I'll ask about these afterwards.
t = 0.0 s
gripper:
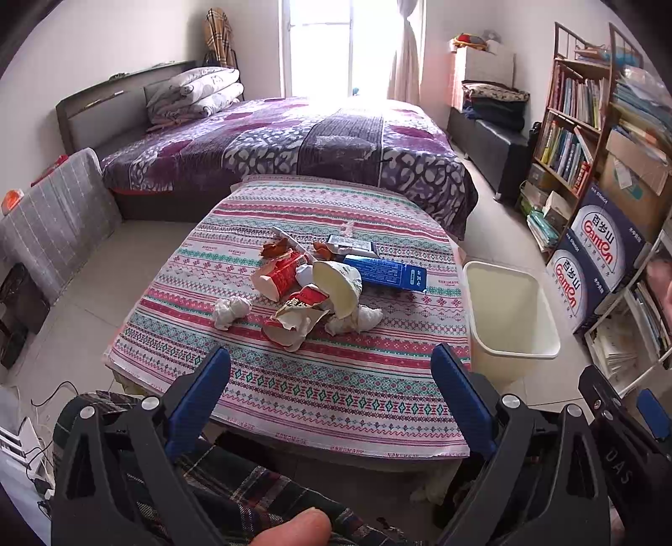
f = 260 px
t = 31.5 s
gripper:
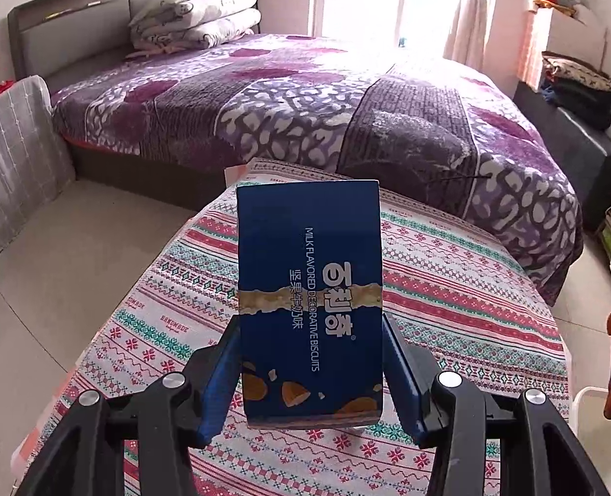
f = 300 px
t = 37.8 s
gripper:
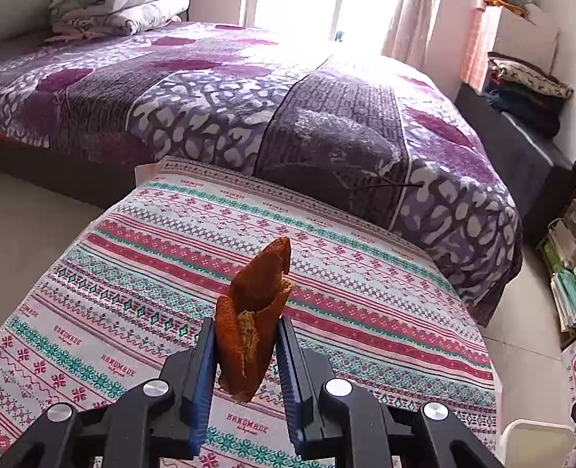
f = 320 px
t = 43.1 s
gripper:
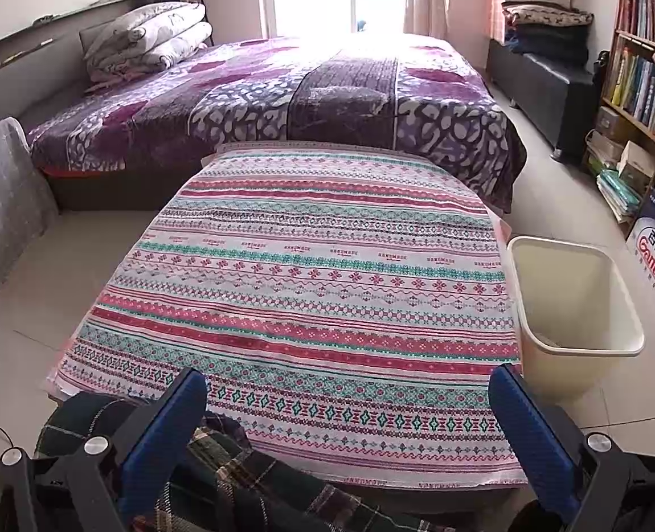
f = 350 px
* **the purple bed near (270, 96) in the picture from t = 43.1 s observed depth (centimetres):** 82.1
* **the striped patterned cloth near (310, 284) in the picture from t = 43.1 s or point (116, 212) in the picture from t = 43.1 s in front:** striped patterned cloth near (310, 284) in the picture from t = 43.1 s
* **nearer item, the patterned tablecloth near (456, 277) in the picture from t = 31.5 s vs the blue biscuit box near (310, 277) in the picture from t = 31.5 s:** blue biscuit box
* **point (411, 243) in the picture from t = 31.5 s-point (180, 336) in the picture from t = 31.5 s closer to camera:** point (180, 336) in the picture from t = 31.5 s
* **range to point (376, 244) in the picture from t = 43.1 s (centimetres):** 51.3
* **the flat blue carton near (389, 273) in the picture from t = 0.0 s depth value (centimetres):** 41.9
